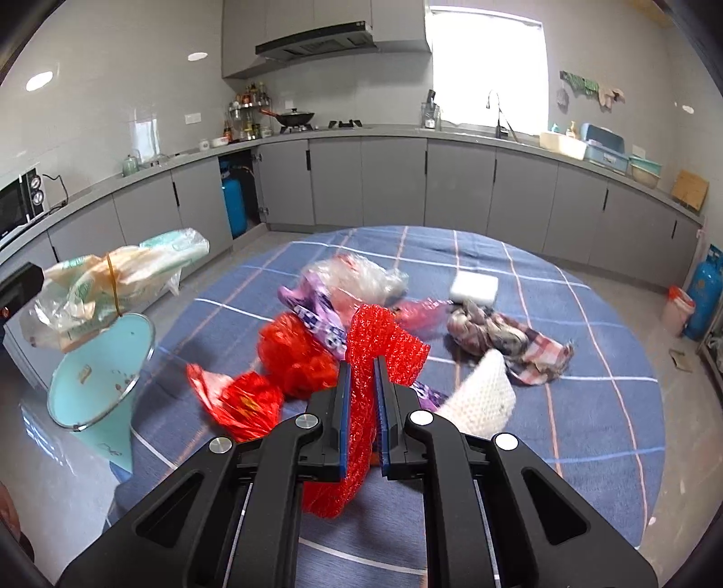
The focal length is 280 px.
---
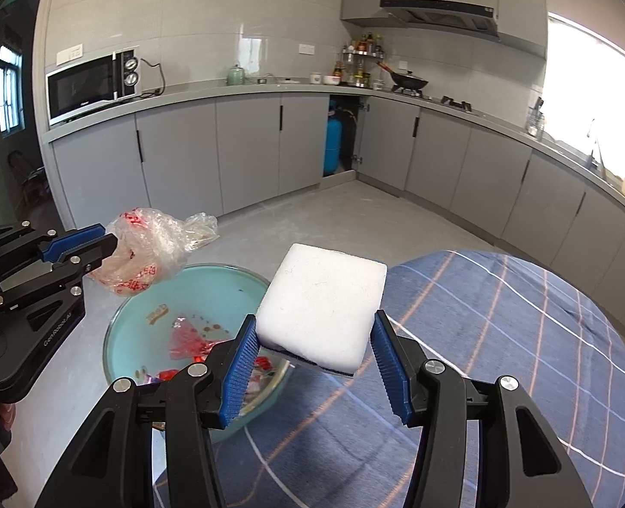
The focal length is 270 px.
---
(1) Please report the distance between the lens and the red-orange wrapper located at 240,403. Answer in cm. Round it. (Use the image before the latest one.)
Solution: 18 centimeters
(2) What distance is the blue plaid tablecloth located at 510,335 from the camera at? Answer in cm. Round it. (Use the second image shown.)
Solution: 25 centimeters
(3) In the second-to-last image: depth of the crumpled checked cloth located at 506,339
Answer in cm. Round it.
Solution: 21 centimeters
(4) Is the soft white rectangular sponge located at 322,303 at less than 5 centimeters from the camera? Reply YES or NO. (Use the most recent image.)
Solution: NO
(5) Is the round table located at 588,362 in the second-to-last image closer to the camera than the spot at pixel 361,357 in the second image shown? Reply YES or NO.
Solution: NO
